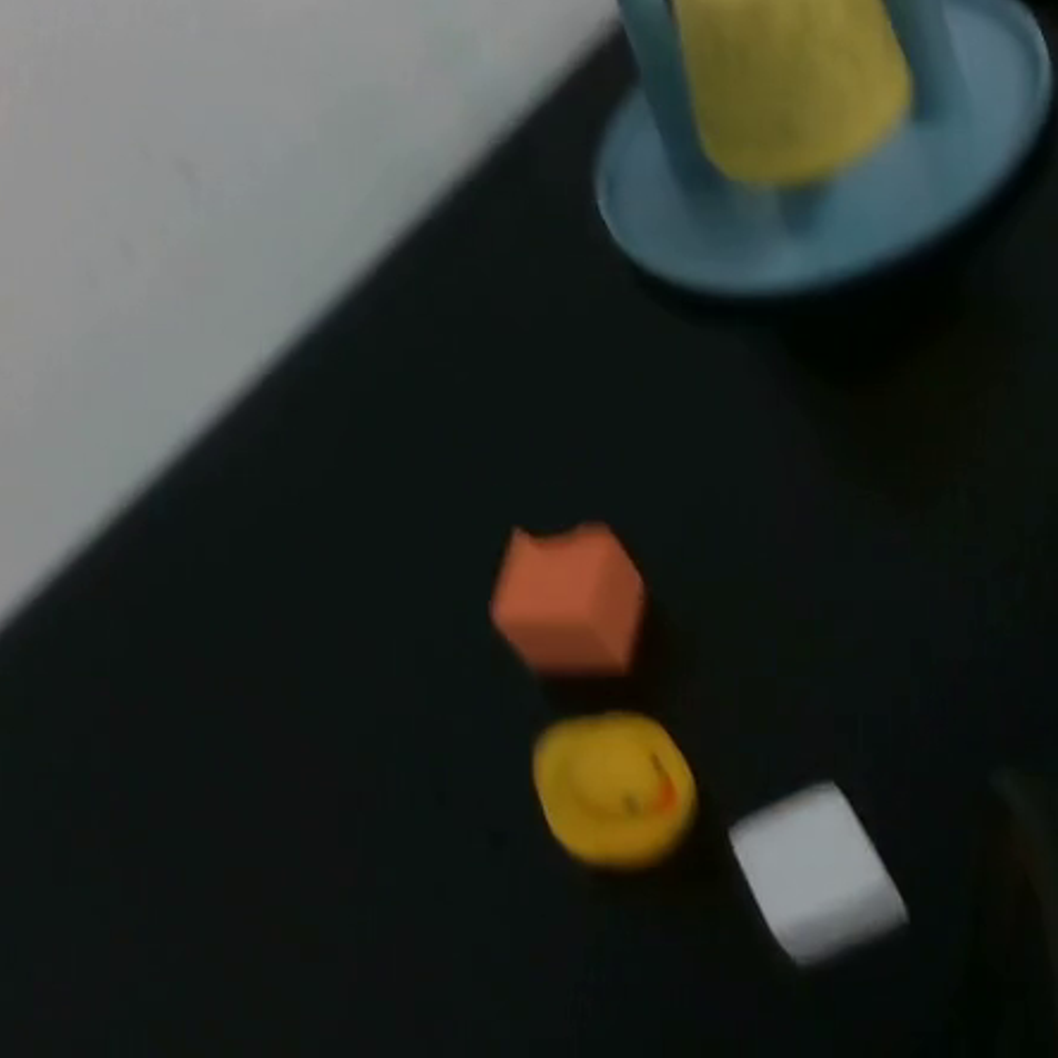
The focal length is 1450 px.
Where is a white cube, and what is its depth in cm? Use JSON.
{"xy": [816, 875], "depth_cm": 41.1}
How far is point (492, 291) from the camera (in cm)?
65.1
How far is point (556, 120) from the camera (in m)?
0.715
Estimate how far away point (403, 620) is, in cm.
54.8
